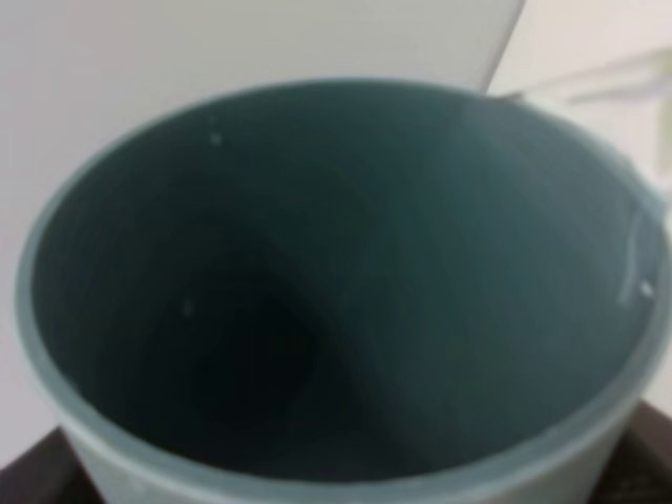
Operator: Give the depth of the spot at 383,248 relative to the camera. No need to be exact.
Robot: Depth: 15 cm.
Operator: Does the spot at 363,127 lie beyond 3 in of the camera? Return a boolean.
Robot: true
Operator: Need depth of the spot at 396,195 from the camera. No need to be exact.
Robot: The depth is 14 cm.
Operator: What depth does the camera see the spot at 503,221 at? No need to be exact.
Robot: Depth: 13 cm.
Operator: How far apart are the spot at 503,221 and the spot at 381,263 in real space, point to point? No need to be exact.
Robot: Best guess: 3 cm.
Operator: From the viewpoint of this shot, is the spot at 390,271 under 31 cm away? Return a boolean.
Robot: true
